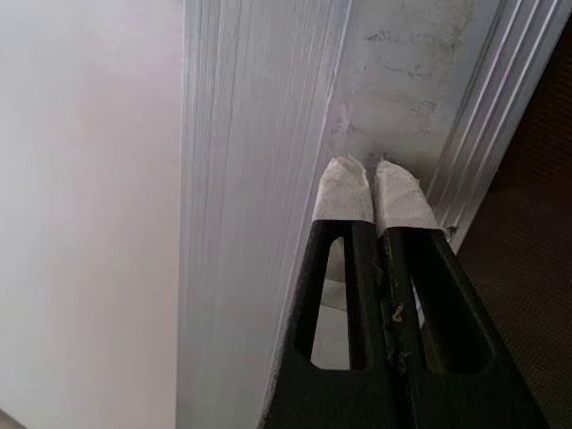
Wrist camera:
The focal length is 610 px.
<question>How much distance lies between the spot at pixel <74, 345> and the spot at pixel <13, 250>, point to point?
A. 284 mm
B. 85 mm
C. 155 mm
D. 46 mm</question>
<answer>C.</answer>
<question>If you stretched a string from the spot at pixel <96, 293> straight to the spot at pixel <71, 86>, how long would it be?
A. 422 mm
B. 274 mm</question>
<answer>B.</answer>
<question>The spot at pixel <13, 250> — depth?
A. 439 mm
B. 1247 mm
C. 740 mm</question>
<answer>C.</answer>
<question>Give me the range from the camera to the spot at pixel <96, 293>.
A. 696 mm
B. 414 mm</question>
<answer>A.</answer>
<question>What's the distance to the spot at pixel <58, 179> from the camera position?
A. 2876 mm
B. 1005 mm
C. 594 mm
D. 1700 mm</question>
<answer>C.</answer>
